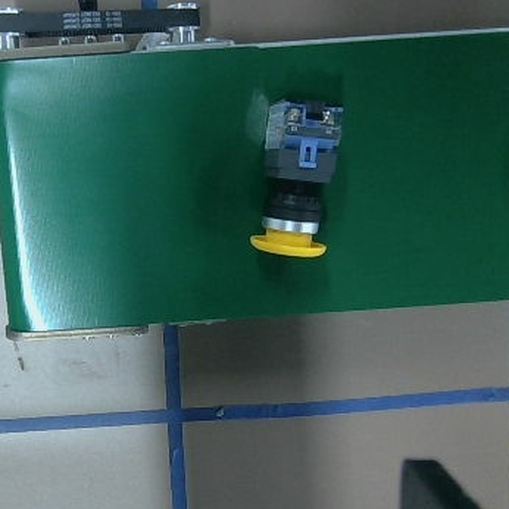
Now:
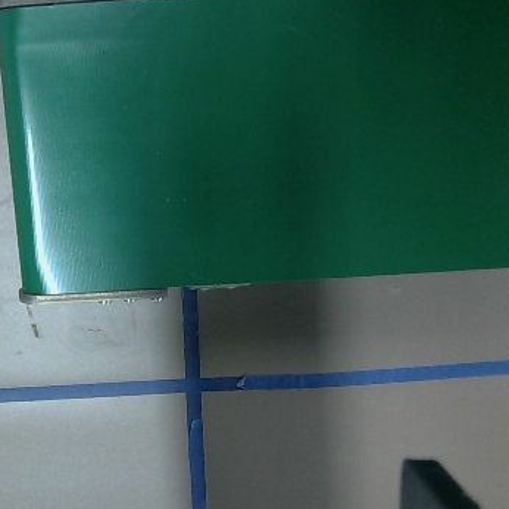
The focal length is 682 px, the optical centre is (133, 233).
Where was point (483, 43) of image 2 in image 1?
[441, 94]
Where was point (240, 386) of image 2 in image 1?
[219, 415]
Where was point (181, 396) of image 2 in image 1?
[163, 426]
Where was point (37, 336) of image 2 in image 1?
[23, 369]
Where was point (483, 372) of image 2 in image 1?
[451, 401]
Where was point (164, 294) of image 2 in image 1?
[145, 330]
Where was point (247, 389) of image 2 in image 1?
[226, 418]
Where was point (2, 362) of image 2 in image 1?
out of view
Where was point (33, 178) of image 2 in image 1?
[19, 221]
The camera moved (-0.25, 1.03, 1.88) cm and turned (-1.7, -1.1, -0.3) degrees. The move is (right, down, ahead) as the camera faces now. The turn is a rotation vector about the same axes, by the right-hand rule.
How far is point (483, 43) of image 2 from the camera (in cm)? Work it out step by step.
In image 1: (441, 94)
Lens distortion: small
Without the rotation = (441, 94) rotated by (1.7, 1.1, 0.3) degrees = (460, 73)
Shift in y = 73 - 43 = 30 px
Pixels from centre = 73 - 233 = -160 px
Depth = (focal length * move down - pixels from centre * move ahead) / shift = (682 * 1.03 - (-160) * 1.88) / 30 = (702.46 - (-300.8)) / 30 = 1003.26 / 30 = 33.4 cm
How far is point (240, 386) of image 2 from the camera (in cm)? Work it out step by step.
In image 1: (219, 415)
Lens distortion: small
Without the rotation = (219, 415) rotated by (1.7, 1.1, 0.3) degrees = (231, 394)
Shift in x = 231 - 240 = -9 px, too small to triangulate
Depth ≈ 45.3 cm
